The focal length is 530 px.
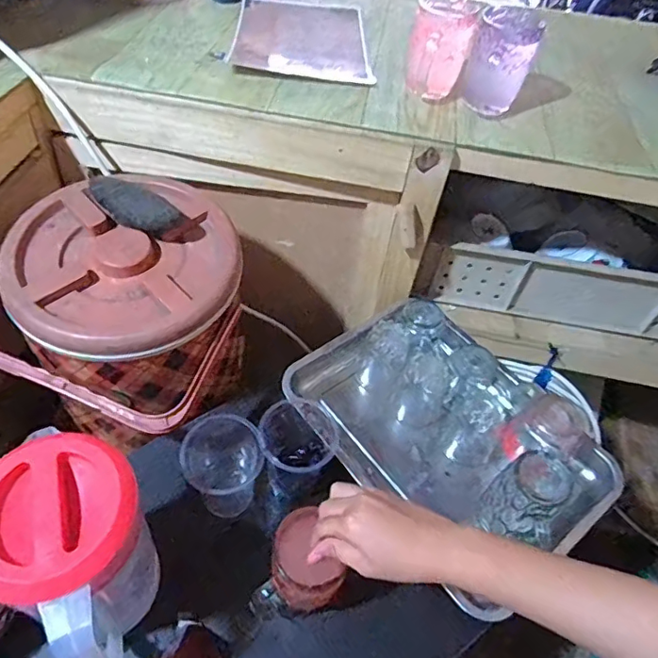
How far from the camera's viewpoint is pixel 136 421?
0.596 metres

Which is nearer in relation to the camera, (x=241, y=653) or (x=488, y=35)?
(x=241, y=653)

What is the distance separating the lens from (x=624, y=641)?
395 millimetres

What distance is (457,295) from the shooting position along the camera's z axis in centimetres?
93.2

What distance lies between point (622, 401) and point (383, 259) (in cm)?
86.0

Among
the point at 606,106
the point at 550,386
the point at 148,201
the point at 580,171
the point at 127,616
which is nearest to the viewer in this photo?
the point at 127,616

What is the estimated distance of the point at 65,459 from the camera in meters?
0.429

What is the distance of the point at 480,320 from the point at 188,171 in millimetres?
535

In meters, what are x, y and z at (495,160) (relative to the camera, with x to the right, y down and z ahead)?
(0.211, -0.216, 0.678)

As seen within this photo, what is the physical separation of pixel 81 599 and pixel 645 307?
2.918ft

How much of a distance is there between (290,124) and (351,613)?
589 mm

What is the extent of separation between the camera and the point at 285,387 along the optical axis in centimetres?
72.8

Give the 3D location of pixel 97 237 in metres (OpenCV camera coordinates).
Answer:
(-0.282, -0.112, 0.626)

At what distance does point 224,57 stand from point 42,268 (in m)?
0.409

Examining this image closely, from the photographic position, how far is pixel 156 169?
0.767m

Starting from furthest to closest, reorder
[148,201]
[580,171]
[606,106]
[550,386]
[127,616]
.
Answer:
[550,386] > [606,106] > [580,171] > [148,201] > [127,616]

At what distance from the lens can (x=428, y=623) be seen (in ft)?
1.926

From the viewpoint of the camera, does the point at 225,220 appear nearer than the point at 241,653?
No

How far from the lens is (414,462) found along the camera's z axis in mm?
718

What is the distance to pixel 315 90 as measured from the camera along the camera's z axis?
28.19 inches

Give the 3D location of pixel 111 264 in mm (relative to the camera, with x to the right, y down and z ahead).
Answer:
(-250, -75, 594)

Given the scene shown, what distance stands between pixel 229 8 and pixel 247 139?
1.071 feet

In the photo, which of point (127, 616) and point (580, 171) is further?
point (580, 171)
